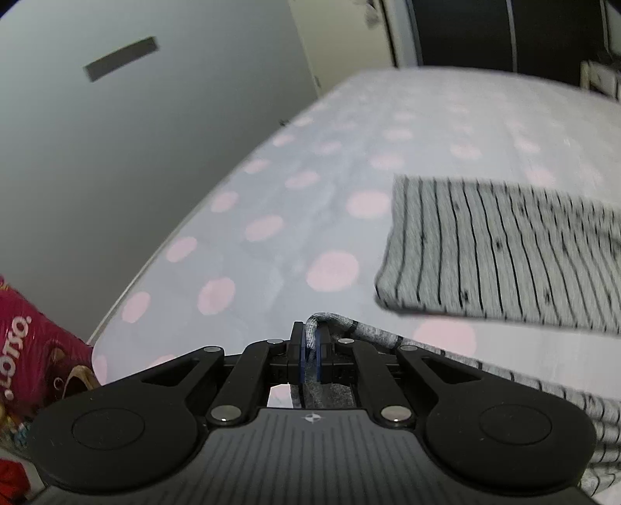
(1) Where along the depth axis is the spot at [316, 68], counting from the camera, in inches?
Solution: Around 85.0 inches
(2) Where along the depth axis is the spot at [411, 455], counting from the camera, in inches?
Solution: Around 1.8 inches
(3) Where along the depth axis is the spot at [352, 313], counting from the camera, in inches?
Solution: Around 12.8 inches
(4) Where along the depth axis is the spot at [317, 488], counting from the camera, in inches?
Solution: Around 1.6 inches
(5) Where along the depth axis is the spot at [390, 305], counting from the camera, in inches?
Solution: Around 12.4 inches
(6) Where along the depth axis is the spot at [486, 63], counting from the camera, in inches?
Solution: Around 60.8 inches
